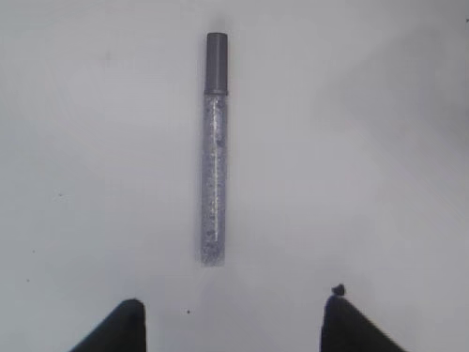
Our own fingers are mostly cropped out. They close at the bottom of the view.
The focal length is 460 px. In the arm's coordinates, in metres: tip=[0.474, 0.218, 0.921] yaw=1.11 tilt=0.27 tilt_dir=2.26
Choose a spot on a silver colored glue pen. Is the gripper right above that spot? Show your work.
Silver colored glue pen: at (216, 82)
Going straight down, the gripper lands at: (203, 239)
Gap right in the image ≈ 0.007 m
Gap up in the image ≈ 0.088 m
Image right, in the arm's axes = (cos(yaw), sin(yaw)) = (cos(1.11), sin(1.11)) = (0.445, 0.896)
Image up, in the arm's axes = (-sin(yaw), cos(yaw)) = (-0.896, 0.445)
Move = gap right * image right + gap up * image up = 0.007 * (0.445, 0.896) + 0.088 * (-0.896, 0.445) = (-0.076, 0.045) m
New position = tip + move = (0.474, 0.218) + (-0.076, 0.045) = (0.398, 0.263) m
Length of the move = sqrt((-0.076)^2 + 0.045^2) = 0.088 m
Lined up (within 0.02 m)? 0.088 >= 0.02, so no
